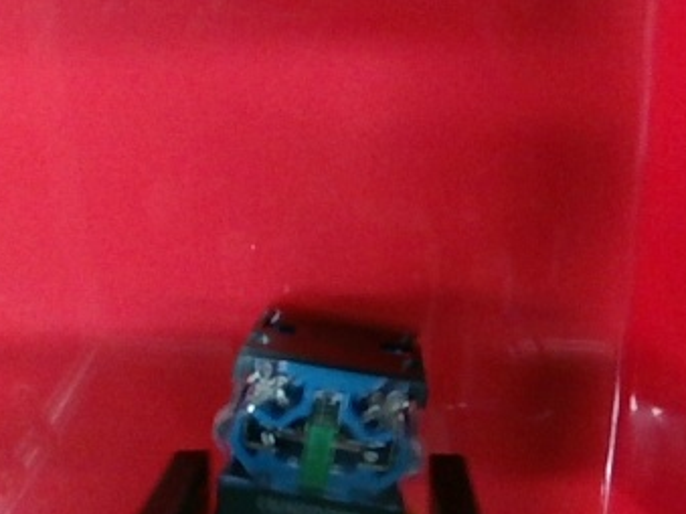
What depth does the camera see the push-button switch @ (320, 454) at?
Close to 14.3 cm.
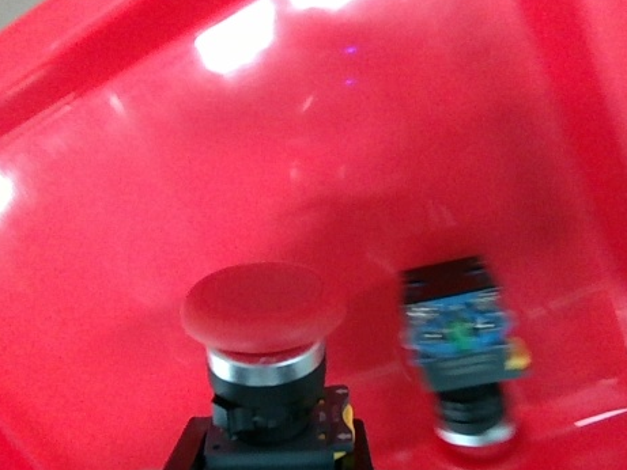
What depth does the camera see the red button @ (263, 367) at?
Close to 11.9 cm.
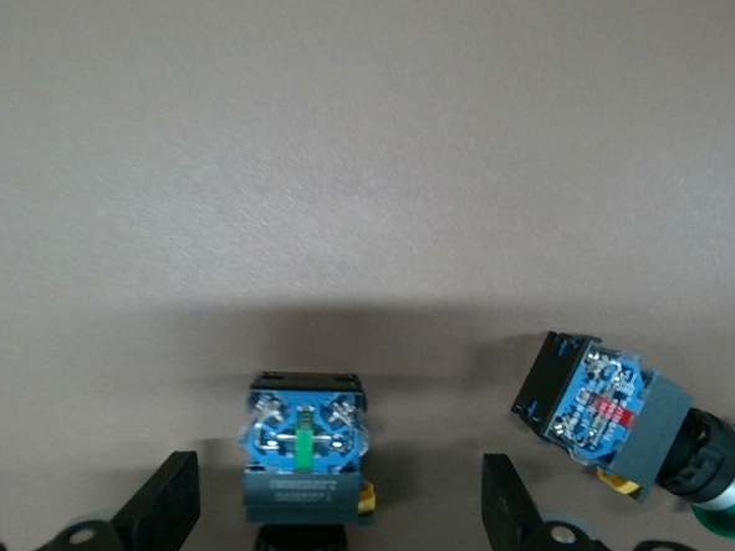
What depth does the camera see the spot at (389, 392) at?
Close to 16.8 cm.
